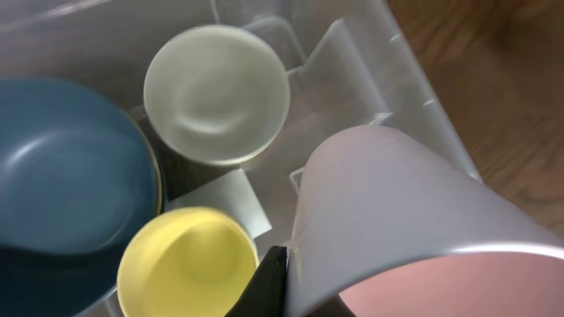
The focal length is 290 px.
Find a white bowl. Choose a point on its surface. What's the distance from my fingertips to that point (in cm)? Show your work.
Where the fingertips would meet: pixel (280, 260), depth ≈ 9.5 cm
White bowl: pixel (216, 92), depth ≈ 28.9 cm
Ahead = object depth - fingertip depth = 28.9 - 9.5 = 19.4 cm
Right of the fingertips ≈ -6.7 cm
Down from the fingertips ≈ -10.0 cm
Distance = √(ahead² + right² + down²) = √(19.4² + (-6.7)² + (-10.0)²) = 22.8 cm
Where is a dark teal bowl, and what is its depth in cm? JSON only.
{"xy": [81, 194], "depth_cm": 24.7}
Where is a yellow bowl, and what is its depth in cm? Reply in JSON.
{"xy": [189, 264], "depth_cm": 23.5}
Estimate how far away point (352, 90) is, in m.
0.244
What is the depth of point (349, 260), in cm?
6.2
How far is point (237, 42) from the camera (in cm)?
25.3
